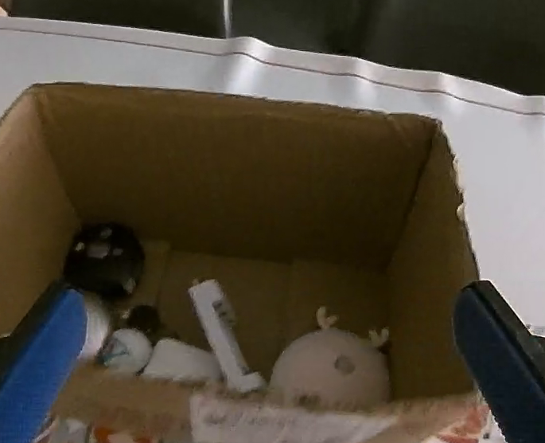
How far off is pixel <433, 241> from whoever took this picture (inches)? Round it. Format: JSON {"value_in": 10}
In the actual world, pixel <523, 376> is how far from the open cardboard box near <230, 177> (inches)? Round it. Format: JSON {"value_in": 9}
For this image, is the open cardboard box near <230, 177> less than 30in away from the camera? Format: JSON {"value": true}
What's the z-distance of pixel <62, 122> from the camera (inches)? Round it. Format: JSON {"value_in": 11}
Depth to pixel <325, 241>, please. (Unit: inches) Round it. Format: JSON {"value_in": 13}
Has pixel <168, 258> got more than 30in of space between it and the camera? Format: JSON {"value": false}
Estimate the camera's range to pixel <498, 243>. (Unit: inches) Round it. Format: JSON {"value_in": 15}
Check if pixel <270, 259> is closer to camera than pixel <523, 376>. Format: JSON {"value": false}
